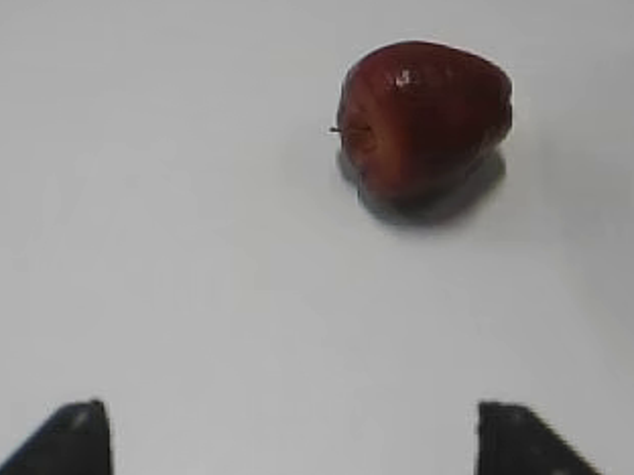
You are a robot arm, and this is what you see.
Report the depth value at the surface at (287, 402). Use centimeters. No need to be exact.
41 cm

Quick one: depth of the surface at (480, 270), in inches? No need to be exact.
18 in

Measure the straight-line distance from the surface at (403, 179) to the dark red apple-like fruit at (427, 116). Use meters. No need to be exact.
0.03 m

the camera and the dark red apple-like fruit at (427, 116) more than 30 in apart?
nope

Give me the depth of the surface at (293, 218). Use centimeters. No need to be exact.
48 cm

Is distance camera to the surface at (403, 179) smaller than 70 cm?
yep

